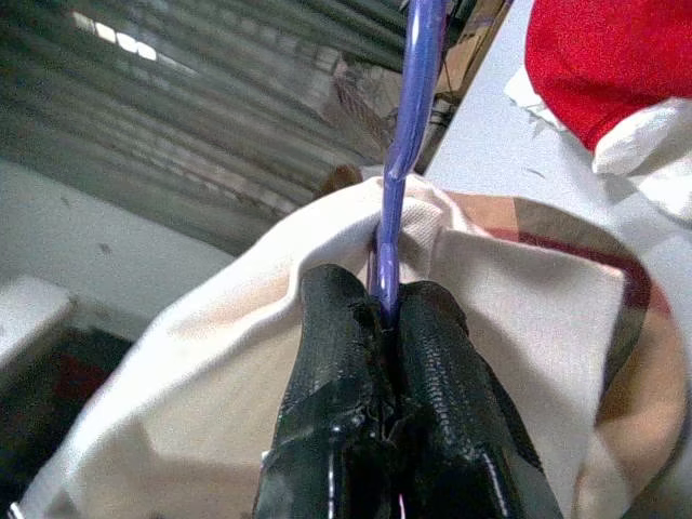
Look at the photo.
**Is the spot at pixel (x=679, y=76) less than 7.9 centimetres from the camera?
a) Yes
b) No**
b) No

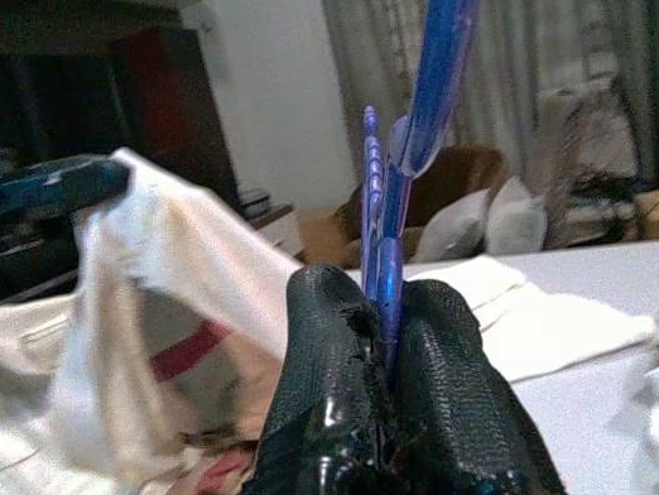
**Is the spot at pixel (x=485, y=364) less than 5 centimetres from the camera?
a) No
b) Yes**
a) No

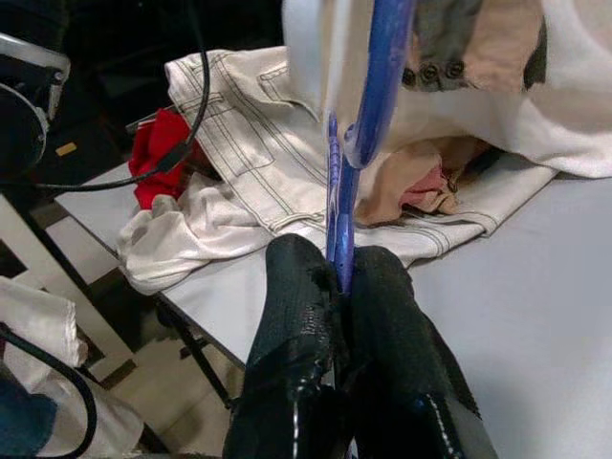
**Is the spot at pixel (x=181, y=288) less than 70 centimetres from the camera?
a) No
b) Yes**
b) Yes

